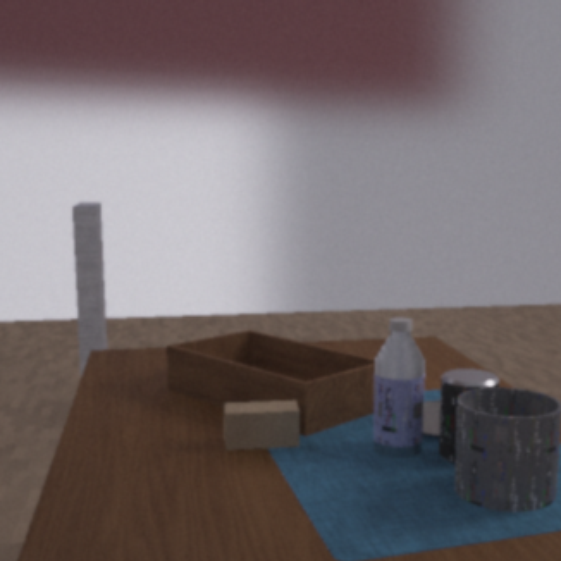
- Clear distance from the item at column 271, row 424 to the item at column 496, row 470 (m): 0.23
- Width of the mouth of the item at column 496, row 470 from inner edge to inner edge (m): 0.11
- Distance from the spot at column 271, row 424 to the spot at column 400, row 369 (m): 0.19
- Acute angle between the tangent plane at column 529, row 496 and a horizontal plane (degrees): 89
